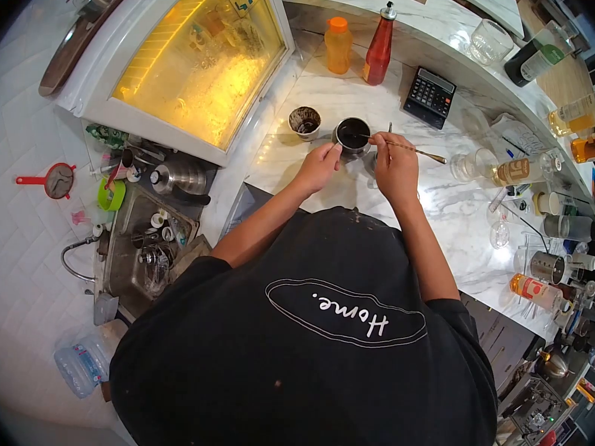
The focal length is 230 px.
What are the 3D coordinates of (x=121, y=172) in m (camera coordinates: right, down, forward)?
(-0.620, -0.185, 0.626)

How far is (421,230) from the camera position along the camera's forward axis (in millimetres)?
346

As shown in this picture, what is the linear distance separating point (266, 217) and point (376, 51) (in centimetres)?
47.3

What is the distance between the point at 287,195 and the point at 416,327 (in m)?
0.325

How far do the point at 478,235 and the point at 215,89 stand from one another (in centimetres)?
79.9

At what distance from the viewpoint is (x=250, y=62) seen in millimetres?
457

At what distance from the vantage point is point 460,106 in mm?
531

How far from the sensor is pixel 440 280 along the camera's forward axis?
1.085ft

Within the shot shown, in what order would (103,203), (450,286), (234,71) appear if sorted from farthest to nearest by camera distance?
(103,203)
(234,71)
(450,286)

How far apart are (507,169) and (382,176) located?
45.7cm

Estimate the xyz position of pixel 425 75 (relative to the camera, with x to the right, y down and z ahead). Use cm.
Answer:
(37.1, -43.7, 49.4)

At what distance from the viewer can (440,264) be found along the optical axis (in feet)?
1.126

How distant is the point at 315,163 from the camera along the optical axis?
0.442 meters

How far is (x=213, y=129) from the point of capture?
19.39 inches

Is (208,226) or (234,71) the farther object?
(208,226)

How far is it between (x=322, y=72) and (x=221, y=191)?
1.547 feet

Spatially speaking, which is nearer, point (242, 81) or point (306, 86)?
point (242, 81)

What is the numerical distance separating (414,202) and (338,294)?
0.757ft

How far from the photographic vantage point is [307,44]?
1.929 ft

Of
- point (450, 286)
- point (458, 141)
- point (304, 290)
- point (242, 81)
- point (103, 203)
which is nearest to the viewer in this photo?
point (304, 290)

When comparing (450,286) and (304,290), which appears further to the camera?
(450,286)

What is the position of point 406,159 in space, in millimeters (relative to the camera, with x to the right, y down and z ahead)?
(169, -101, 323)

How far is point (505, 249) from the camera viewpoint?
0.509m
